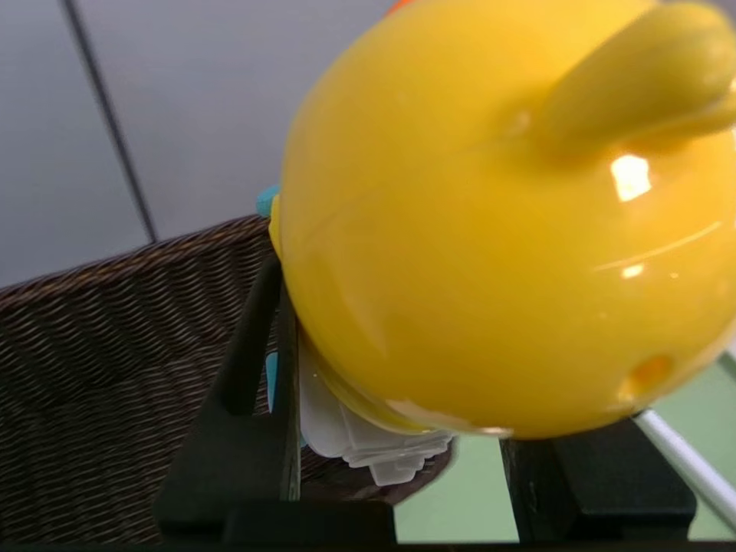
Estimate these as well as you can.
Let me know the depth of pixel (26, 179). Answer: around 238 mm
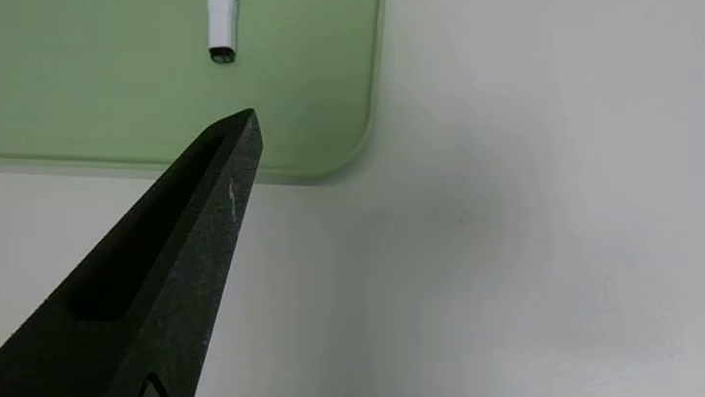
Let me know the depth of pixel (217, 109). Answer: around 369 mm
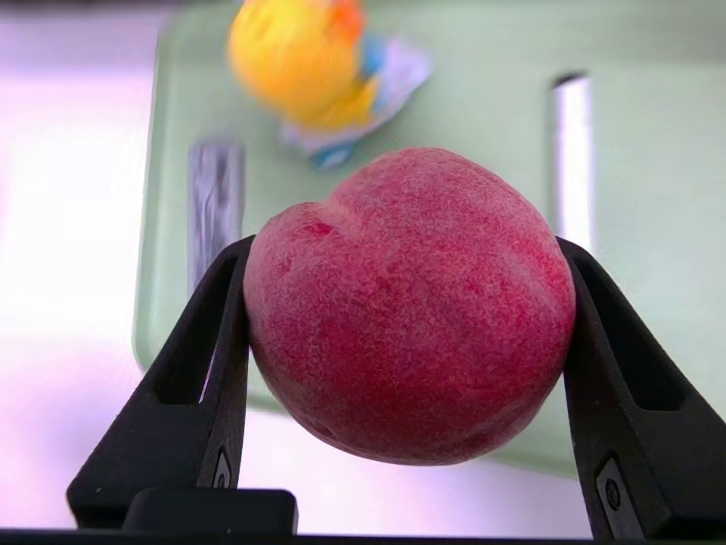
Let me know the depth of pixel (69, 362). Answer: around 377 mm
